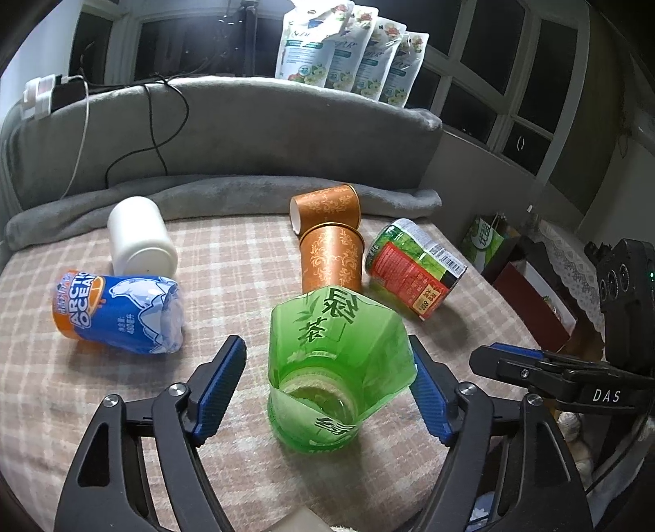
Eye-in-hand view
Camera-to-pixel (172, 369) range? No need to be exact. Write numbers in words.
seventeen centimetres
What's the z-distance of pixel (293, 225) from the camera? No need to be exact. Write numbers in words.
thirty-six centimetres
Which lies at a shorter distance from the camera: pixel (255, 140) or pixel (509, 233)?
pixel (255, 140)
